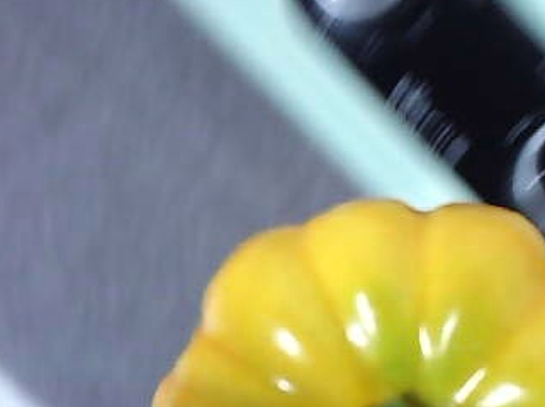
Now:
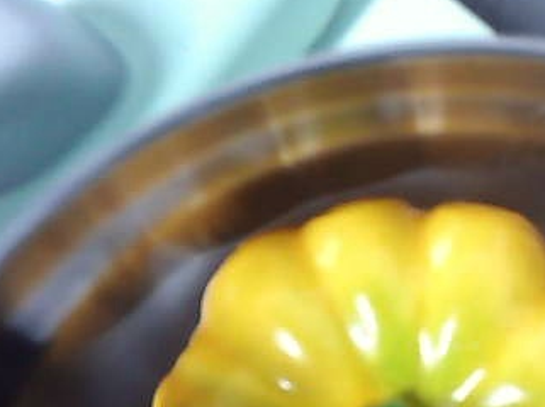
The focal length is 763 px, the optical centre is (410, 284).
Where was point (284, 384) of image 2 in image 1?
moved
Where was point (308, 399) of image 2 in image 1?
moved
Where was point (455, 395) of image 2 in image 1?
moved
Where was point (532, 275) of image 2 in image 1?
moved
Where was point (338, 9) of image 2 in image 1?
out of view
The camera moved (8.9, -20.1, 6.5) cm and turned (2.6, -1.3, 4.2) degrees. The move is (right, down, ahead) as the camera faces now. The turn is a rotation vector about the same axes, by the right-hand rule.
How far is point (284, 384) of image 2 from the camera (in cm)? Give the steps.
Match in image 1: it moved, so can't triangulate
Estimated depth: about 10.8 cm
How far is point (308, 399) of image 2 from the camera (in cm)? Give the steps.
Match in image 1: it moved, so can't triangulate
Estimated depth: about 10.8 cm
